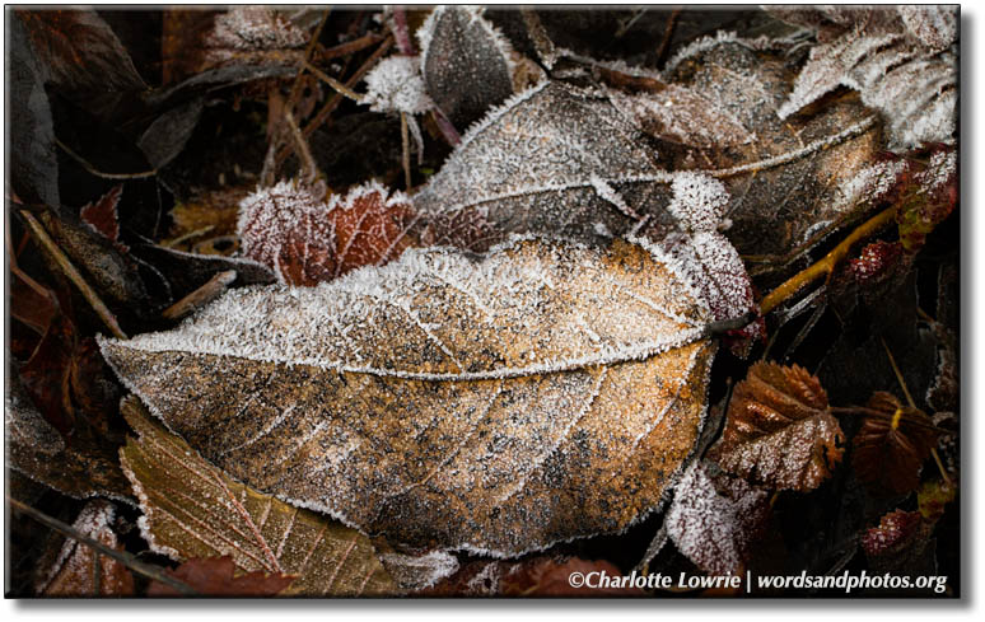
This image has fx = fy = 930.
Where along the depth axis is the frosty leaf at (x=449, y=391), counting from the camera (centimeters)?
The camera is 15 centimeters from the frosty leaf at (x=449, y=391).
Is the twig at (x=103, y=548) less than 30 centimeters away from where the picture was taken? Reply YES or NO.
YES
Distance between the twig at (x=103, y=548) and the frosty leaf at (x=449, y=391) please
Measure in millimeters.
Straight line: 63 millimeters.
